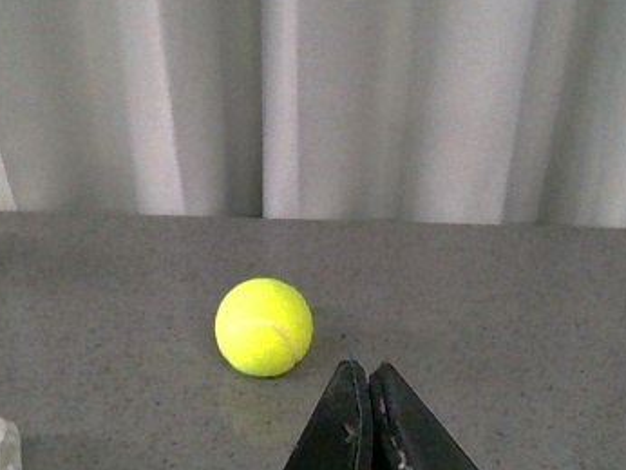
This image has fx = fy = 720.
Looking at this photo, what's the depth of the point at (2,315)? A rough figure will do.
About 57 cm
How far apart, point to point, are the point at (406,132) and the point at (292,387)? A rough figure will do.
About 30 cm
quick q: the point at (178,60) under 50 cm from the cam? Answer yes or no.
No
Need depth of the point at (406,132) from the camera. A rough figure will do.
About 70 cm
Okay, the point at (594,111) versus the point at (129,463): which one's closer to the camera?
The point at (129,463)
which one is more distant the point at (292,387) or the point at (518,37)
The point at (518,37)
